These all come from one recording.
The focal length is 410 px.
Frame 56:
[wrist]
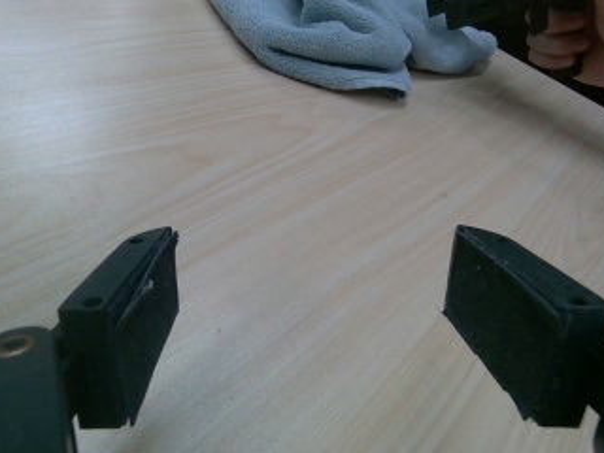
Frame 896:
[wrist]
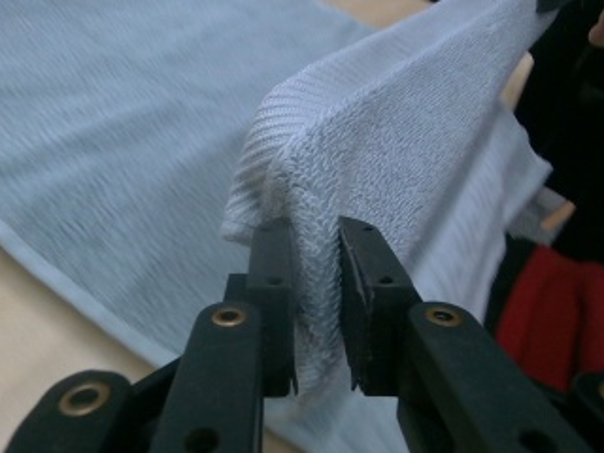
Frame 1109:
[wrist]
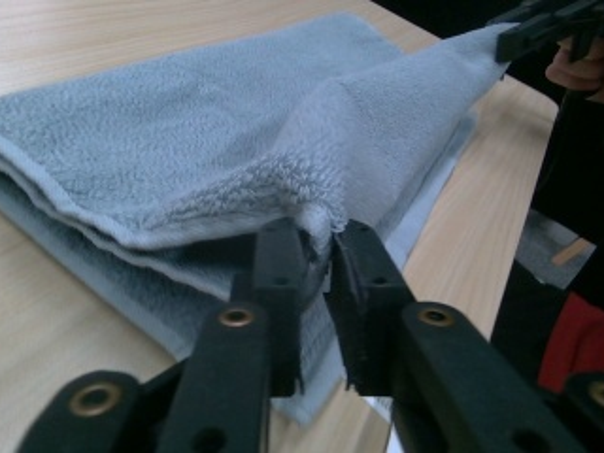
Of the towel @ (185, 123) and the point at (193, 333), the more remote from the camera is the towel @ (185, 123).
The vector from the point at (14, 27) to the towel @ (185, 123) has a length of 16.4 centimetres.
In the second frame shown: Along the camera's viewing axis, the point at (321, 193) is 11.2 centimetres out.
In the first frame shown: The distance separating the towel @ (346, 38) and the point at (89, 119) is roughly 19.2 centimetres.
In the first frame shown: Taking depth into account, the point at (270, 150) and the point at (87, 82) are 11.2 centimetres apart.
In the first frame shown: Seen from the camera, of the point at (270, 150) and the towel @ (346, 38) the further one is the towel @ (346, 38).
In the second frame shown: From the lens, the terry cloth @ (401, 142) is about 17.1 centimetres away.
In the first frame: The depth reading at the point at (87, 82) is 22.5 centimetres.
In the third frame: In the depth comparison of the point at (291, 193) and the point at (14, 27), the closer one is the point at (291, 193).
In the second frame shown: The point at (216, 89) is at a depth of 26.9 centimetres.
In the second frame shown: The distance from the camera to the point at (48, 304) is 14.6 centimetres.
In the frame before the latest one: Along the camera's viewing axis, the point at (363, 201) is 14.7 centimetres out.
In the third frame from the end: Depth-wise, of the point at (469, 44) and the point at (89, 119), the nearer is the point at (89, 119).
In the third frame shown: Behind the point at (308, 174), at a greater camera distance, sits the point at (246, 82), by 15.5 centimetres.
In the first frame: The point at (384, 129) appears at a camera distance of 30.3 centimetres.
